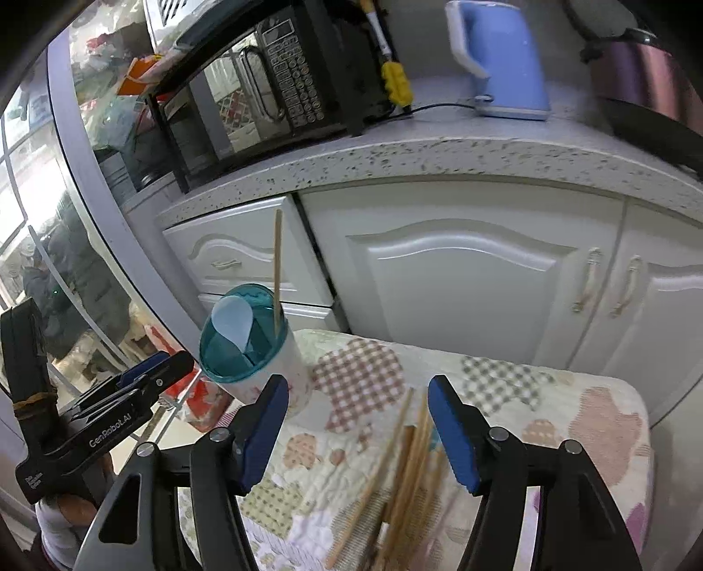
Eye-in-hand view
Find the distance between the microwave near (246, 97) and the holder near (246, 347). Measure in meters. ~0.426 m
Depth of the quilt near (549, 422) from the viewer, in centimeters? ~23.1 cm
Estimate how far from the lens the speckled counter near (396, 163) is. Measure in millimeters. ~257 mm
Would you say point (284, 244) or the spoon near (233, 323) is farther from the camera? point (284, 244)
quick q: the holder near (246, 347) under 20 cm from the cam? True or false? false
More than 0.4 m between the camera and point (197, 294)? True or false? true
